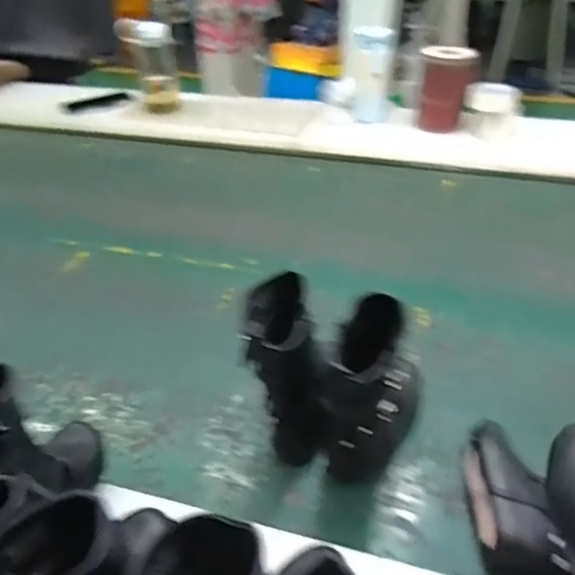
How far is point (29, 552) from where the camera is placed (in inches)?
11.32

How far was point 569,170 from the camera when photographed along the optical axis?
3.988 ft

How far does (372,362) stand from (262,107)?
106.4 centimetres

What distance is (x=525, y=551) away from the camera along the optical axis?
470 millimetres

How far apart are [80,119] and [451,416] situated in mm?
1166

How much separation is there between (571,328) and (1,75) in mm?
1595

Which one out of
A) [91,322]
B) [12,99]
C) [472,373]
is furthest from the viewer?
[12,99]

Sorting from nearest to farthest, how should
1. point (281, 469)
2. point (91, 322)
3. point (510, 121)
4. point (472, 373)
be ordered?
point (281, 469) < point (472, 373) < point (91, 322) < point (510, 121)

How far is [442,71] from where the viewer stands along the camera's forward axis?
120.4 centimetres

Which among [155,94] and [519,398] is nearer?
[519,398]

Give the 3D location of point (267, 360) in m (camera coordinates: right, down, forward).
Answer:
(-0.018, 0.065, 0.517)

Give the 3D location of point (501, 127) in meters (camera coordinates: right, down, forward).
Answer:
(0.452, -0.337, 1.219)

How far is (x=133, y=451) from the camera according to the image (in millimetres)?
611

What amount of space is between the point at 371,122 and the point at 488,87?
0.250 metres

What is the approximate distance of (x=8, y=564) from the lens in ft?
0.916

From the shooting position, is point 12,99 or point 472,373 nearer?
point 472,373

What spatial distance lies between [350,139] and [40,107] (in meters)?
0.728

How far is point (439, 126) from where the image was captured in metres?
1.261

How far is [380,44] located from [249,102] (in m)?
0.338

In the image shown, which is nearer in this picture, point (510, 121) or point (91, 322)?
point (91, 322)

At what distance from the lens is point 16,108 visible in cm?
133.4

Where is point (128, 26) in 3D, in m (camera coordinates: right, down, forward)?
(-0.334, -0.547, 1.214)

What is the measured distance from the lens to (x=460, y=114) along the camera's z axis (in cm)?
123.8
